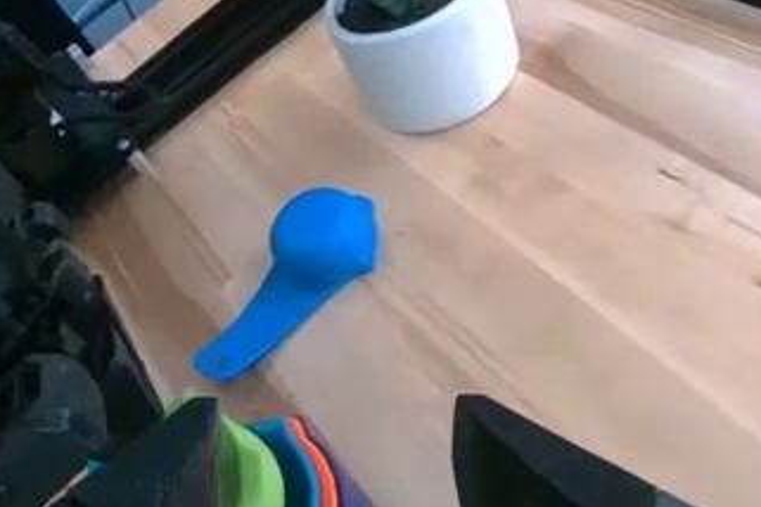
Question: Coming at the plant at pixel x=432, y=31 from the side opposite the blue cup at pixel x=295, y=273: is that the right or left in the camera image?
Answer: right

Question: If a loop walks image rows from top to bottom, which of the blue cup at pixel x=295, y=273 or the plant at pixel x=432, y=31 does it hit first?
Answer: the plant

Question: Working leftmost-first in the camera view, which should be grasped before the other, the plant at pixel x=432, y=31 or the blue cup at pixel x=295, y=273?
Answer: the blue cup

